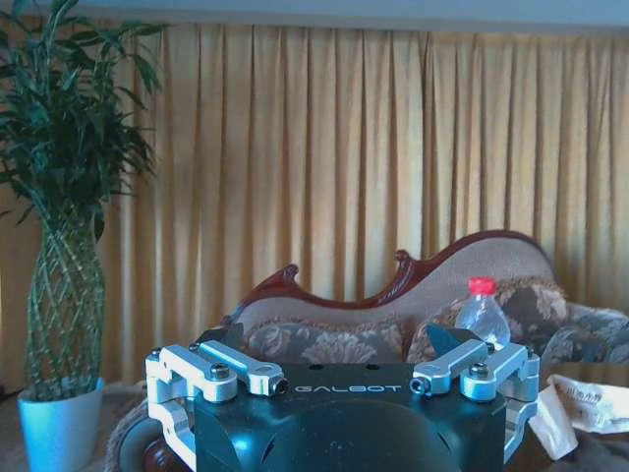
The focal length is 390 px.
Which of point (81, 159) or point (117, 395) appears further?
point (117, 395)

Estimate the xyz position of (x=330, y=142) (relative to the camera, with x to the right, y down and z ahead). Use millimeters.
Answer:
(92, -629, 2467)

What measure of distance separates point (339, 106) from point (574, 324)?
1.753 meters

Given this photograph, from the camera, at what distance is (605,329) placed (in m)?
1.519

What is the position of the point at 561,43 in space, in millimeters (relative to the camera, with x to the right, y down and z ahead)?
(1630, -1310, 2556)

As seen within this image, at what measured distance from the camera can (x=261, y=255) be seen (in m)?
2.485

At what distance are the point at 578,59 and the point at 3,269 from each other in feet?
12.849

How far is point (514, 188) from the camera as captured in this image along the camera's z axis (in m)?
2.563

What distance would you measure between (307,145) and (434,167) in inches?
33.28

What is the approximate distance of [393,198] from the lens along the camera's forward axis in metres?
2.494

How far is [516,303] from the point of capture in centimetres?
169.8

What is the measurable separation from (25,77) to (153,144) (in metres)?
0.856

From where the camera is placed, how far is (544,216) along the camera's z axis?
101.32 inches

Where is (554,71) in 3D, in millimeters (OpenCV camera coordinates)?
(1585, -1128, 2557)

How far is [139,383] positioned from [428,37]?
2.845m

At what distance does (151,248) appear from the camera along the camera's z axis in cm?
243.2

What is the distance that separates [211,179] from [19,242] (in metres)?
1.227

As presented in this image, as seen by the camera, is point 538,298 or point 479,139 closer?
point 538,298

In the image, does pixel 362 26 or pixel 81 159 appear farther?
pixel 362 26

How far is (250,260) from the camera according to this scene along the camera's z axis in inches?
98.08

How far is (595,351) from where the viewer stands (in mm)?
1338
